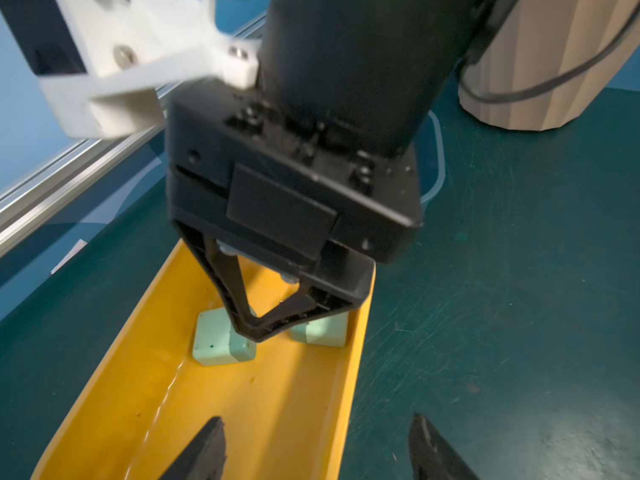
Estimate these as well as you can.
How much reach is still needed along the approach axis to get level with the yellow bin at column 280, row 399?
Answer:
8.1 centimeters
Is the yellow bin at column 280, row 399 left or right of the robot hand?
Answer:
left
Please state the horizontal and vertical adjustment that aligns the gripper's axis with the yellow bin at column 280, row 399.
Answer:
2.7 centimeters left, then 10.0 centimeters down
